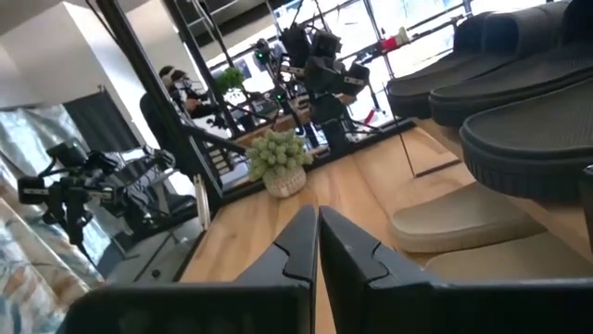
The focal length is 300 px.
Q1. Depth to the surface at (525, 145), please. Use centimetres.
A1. Roughly 13.2 centimetres.

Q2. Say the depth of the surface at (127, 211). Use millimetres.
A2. Roughly 863 millimetres.

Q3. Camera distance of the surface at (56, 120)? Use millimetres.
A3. Roughly 3396 millimetres.

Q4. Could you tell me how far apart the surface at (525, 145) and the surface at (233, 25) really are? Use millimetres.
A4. Roughly 4713 millimetres.

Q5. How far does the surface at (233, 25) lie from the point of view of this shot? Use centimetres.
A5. Roughly 428.6 centimetres.

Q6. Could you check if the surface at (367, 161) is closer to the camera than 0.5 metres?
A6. No.

